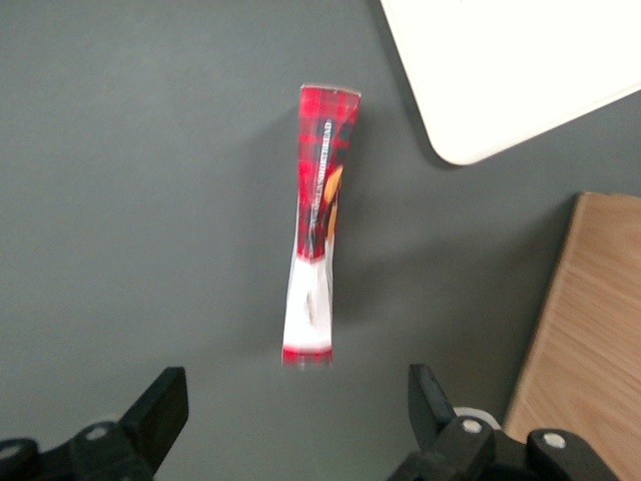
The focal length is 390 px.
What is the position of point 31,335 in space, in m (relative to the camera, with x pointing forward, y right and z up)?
(0.393, -0.297, -0.091)

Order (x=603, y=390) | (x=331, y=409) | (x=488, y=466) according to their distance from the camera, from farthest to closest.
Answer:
(x=331, y=409) > (x=603, y=390) > (x=488, y=466)

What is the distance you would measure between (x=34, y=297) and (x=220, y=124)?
25.4 centimetres

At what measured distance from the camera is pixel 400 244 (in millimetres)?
388

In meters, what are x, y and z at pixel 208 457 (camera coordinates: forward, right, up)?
(0.445, -0.132, -0.244)

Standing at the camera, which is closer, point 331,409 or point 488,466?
point 488,466

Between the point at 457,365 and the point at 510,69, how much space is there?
0.303 metres

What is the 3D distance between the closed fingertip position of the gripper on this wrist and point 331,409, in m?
0.304

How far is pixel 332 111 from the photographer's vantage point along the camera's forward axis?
0.833ft

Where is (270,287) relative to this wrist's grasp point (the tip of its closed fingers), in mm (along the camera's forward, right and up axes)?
(230, -41, 11)

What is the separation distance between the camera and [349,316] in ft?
1.333

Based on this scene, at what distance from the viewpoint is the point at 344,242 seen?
1.261 ft

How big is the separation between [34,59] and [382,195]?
0.325 m

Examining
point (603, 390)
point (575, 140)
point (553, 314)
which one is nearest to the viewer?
point (603, 390)

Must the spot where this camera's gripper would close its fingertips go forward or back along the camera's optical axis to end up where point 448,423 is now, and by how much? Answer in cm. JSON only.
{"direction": "back", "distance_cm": 5.6}

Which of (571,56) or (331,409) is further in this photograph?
(331,409)

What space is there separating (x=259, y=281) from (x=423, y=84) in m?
0.240

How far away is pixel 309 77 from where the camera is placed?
0.345 m

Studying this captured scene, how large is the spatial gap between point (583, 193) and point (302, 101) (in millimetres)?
301

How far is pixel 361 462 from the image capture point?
1.508 ft

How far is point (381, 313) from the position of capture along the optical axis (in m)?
0.408

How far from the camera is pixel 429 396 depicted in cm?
12.0

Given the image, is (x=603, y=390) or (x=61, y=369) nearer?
(x=603, y=390)

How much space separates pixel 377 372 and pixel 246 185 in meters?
0.243

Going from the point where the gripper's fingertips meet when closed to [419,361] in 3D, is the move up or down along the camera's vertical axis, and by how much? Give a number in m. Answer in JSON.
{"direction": "down", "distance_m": 0.075}

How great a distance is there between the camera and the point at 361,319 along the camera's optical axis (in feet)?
1.339

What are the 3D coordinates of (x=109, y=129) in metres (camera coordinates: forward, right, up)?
(0.347, -0.192, 0.104)
